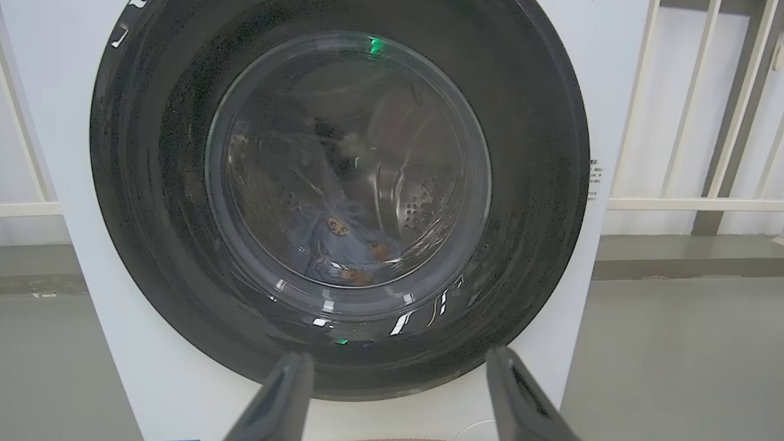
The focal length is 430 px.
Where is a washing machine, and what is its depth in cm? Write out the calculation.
Pixel: (327, 137)
Edge pixels: (70, 234), (598, 234)
Size in the image = 598 - 70 = 528 px
Actual size ≈ 55.5 cm
Depth = focal length × actual size / size in the image = 430 × 55.5 / 528 = 45.2 cm
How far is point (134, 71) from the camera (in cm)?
34.8
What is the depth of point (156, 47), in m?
0.344
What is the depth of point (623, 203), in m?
1.349
